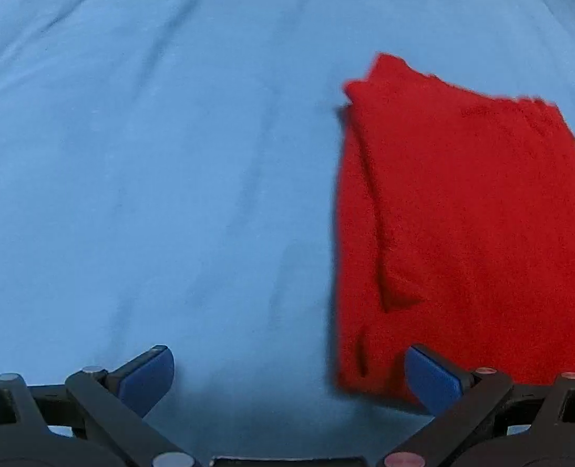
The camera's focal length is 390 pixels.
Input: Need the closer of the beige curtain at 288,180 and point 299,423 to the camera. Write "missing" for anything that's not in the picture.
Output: missing
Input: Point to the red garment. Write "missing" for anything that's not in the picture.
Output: 472,232
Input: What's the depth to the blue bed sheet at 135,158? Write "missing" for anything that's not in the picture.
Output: 24.5 centimetres.
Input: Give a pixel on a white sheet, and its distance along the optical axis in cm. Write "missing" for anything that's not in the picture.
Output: missing
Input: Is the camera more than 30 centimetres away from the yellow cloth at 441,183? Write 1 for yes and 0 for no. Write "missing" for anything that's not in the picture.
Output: missing
